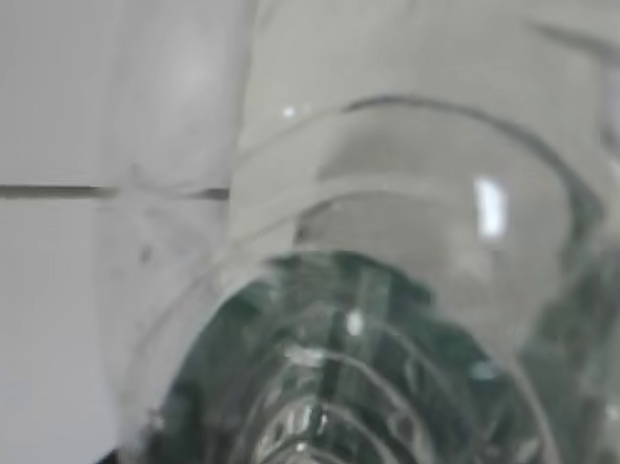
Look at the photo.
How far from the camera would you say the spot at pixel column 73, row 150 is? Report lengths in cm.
Around 37.2 centimetres
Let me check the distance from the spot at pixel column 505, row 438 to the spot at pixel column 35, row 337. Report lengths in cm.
Around 35.9 centimetres
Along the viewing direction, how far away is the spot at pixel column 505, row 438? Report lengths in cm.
Around 9.3 centimetres
